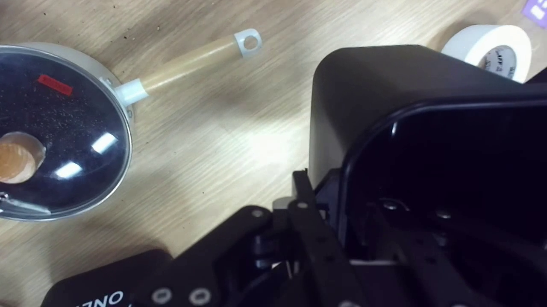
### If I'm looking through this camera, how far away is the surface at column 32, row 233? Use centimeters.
Roughly 40.0 cm from the viewpoint.

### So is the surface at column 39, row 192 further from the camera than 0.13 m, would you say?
yes

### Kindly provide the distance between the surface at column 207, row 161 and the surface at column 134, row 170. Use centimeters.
Approximately 9.5 cm.

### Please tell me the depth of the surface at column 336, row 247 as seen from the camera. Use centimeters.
About 9.4 cm.

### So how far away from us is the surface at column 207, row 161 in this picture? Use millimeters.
About 436 mm from the camera.

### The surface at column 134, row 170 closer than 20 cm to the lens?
no

